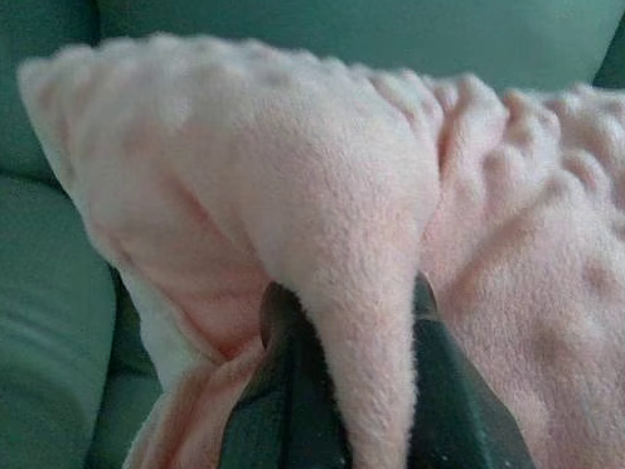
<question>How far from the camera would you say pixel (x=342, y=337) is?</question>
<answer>6.1 cm</answer>
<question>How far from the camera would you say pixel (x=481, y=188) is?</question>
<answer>12.3 cm</answer>
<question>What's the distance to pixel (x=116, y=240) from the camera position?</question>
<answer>12.4 cm</answer>
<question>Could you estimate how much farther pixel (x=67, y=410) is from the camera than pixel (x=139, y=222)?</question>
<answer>28.0 cm</answer>
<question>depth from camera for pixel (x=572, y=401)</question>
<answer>8.6 cm</answer>
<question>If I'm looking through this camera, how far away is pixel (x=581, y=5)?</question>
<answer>48.2 cm</answer>
